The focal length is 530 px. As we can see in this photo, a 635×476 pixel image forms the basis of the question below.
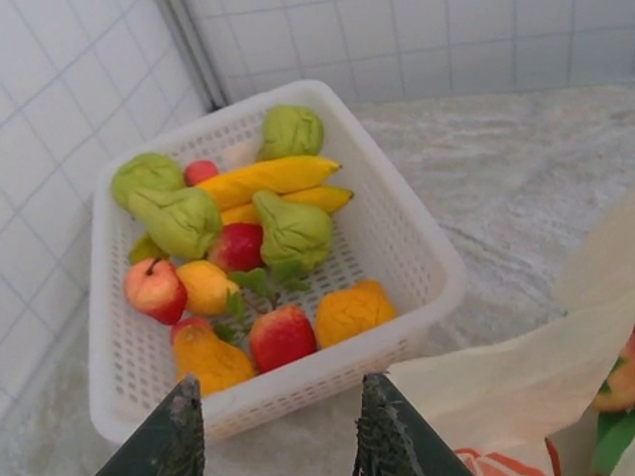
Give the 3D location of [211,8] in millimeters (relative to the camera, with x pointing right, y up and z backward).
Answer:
(-152, 331, -741)

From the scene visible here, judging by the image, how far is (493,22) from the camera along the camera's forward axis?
667 mm

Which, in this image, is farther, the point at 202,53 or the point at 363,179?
the point at 202,53

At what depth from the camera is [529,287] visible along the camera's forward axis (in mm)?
450

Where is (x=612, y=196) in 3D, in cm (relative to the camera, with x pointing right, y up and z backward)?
(26.6, 3.7, -49.6)

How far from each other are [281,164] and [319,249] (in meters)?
0.096

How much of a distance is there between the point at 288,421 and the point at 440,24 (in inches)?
20.84

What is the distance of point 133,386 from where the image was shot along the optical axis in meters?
0.381

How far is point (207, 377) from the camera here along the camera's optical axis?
0.386 meters

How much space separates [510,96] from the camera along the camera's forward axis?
0.636m

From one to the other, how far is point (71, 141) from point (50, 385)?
0.271 meters

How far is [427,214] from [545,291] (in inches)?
5.30

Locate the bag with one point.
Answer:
[545,383]

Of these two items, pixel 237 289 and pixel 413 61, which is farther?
pixel 413 61

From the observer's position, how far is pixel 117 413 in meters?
0.341

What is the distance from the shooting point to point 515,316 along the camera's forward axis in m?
0.434

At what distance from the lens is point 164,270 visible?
0.426 m

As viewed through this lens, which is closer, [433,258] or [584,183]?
[433,258]
